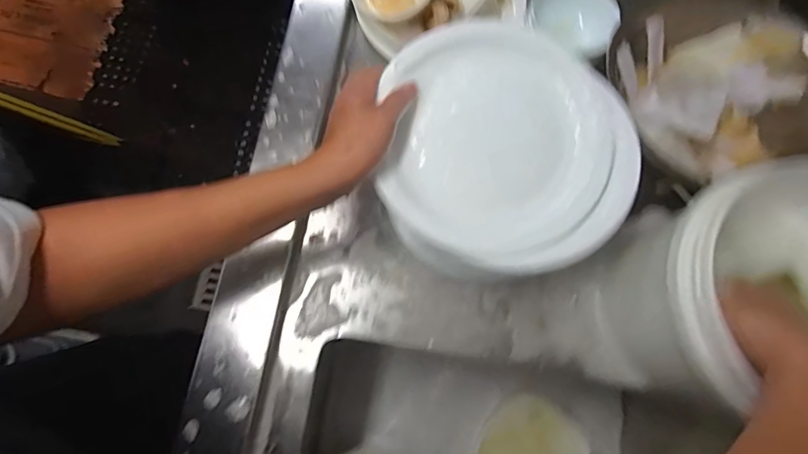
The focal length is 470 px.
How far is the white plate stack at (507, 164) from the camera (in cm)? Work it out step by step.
Edges: (376, 171), (641, 169)
Actual size ~ 25.5 cm
Size in pixels = sqrt((641 - 376)**2 + (171 - 169)**2) = 265 px
Distance = focal length * actual size / size in pixels = 470 * 25.5 / 265 = 45.2 cm
